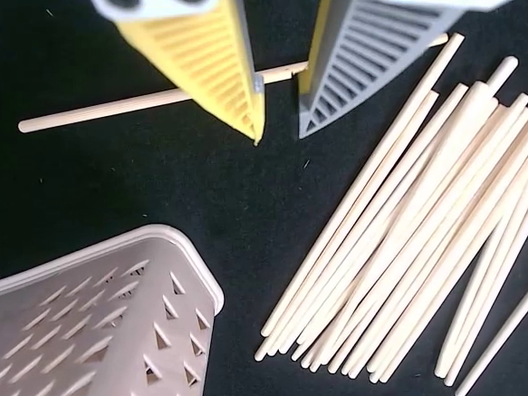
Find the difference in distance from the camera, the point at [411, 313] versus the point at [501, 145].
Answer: 5.5 cm
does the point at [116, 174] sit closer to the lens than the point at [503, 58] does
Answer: no
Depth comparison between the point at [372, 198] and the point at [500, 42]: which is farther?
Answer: the point at [372, 198]
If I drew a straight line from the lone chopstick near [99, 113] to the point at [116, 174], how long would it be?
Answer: 3.2 cm
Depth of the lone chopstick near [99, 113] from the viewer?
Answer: 18.9 cm
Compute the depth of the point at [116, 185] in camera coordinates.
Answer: 21.0 cm
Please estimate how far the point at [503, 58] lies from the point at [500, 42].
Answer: 0.7 cm
